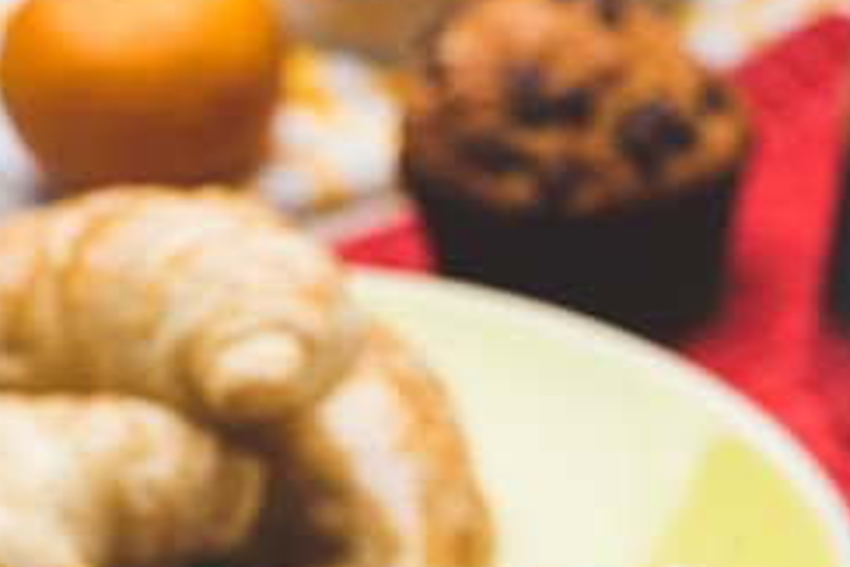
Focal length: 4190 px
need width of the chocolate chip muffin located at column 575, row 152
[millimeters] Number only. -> 64
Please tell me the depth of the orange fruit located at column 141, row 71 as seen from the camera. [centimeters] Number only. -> 85
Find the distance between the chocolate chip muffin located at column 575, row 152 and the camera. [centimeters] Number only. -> 81
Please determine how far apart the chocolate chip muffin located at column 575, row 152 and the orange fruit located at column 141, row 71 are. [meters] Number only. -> 0.10
